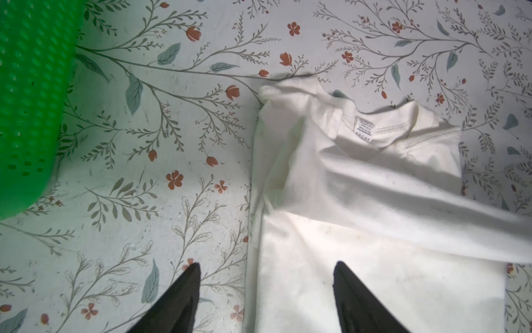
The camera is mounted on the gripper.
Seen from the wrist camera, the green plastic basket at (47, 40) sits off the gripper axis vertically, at 10.5 centimeters up.
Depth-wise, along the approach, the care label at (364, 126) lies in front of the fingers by 15.8 centimeters.
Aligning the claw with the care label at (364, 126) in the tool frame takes 12.2 centimeters right and 2.7 centimeters up.
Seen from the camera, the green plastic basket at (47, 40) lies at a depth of 15.0 centimeters.
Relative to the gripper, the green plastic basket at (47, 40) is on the left.
